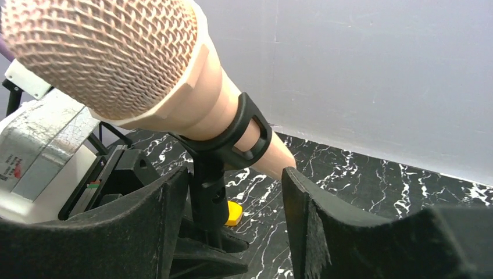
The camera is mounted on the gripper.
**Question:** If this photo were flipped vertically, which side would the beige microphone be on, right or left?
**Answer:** Left

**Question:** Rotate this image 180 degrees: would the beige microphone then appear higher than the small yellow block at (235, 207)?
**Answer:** No

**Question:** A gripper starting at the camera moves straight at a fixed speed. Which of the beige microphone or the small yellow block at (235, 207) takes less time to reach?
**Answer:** The beige microphone

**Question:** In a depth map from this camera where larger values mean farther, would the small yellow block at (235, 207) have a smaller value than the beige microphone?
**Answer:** No

